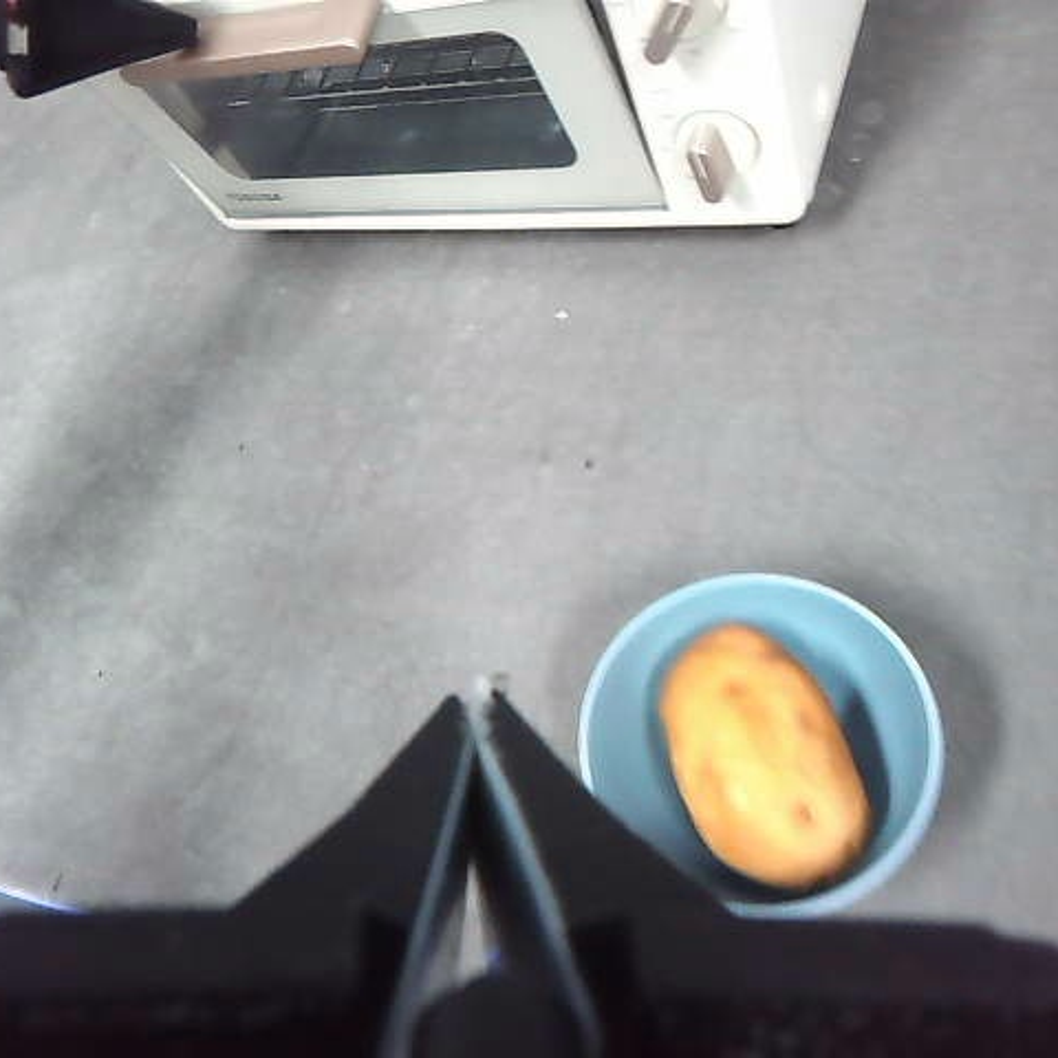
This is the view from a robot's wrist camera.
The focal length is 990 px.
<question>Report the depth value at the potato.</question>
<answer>34 centimeters</answer>
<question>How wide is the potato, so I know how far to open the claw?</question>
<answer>6 centimeters</answer>
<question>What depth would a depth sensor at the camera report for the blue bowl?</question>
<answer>38 centimeters</answer>
